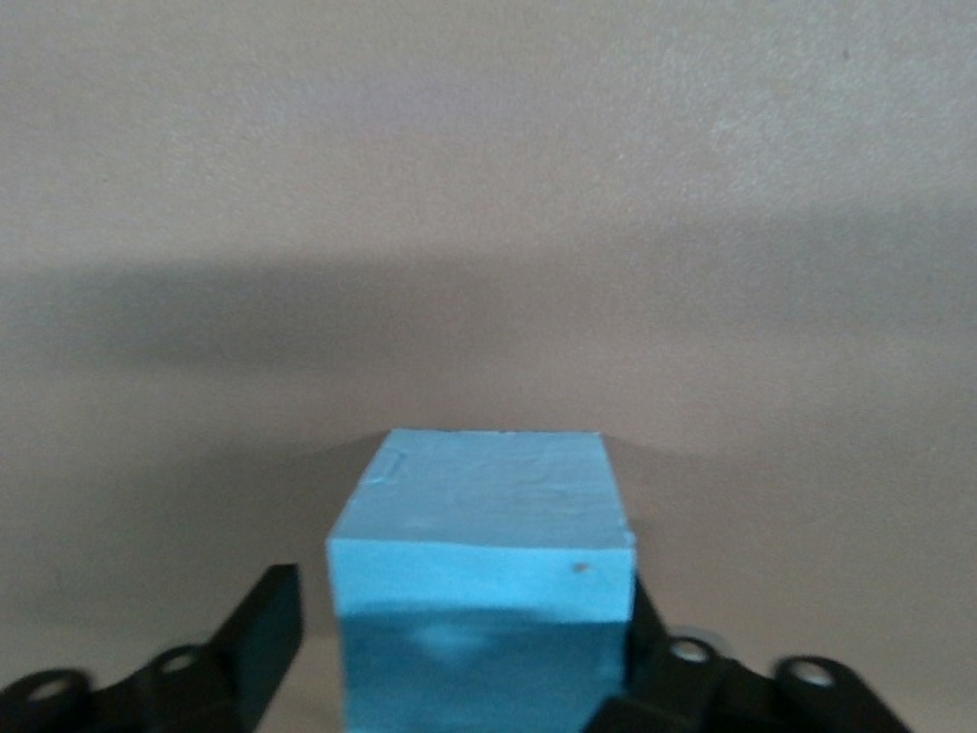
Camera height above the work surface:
15.4cm
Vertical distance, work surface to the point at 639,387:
0.0cm
